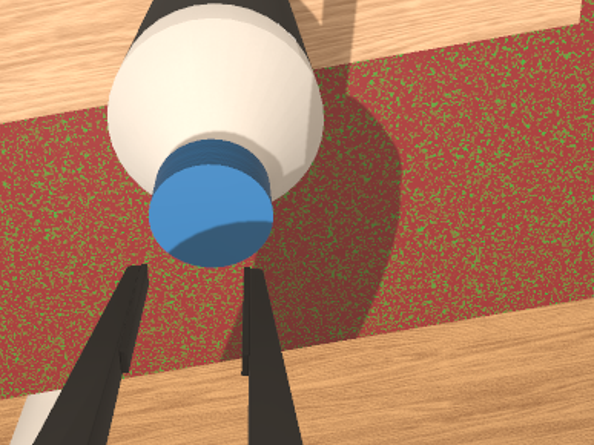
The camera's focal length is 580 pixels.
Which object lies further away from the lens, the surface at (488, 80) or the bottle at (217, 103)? The surface at (488, 80).
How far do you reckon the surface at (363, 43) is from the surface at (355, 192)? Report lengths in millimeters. Approx. 91mm.
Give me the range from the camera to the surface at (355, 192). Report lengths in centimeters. Approx. 34.7cm.
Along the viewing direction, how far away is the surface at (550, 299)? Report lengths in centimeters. Approx. 41.2cm.
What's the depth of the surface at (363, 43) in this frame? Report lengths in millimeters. Approx. 293mm.
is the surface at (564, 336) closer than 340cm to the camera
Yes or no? Yes.
